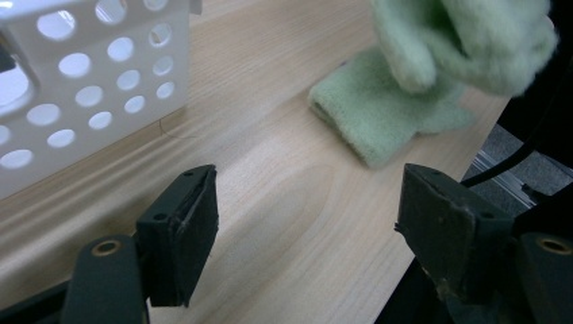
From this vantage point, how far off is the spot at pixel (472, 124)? 21.7 cm
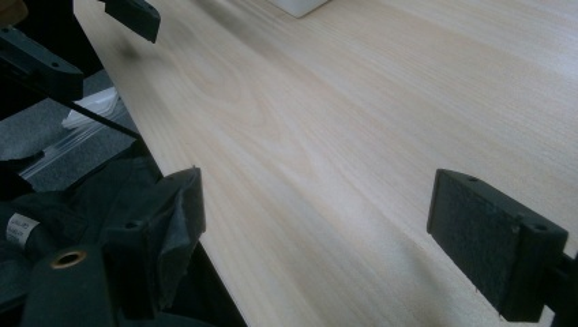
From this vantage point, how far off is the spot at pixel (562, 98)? 14.3 cm
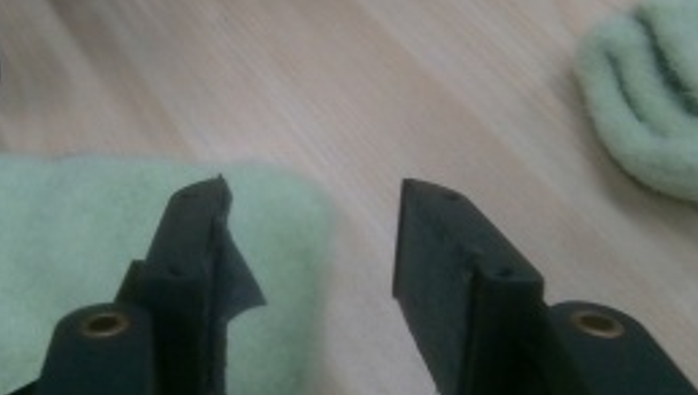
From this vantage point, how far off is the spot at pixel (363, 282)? 16.3 cm
